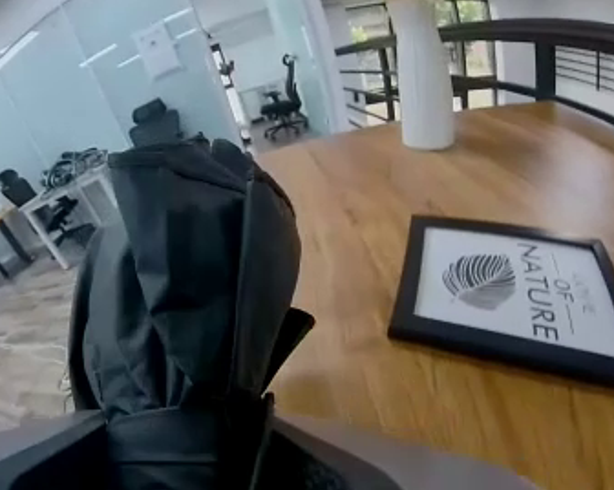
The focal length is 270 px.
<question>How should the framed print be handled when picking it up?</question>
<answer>Hold it gently by the frame's edges.</answer>
<question>What's the range from the camera to the spot at pixel [417, 351]?</question>
<answer>0.212 meters.</answer>
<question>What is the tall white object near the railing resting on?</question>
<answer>The tall white object is resting on the wooden table.</answer>
<question>For the spot at pixel [423, 178] and the spot at pixel [342, 169], which is farther from the camera?</question>
<answer>The spot at pixel [342, 169].</answer>
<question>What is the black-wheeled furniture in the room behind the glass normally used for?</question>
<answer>It is normally used for sitting on, such as at a desk.</answer>
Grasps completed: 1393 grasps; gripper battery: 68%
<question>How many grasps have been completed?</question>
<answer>1393 grasps have been completed.</answer>
<question>Depth reading at the table seen at [434, 404]?</question>
<answer>Depth: 0.177 meters.</answer>
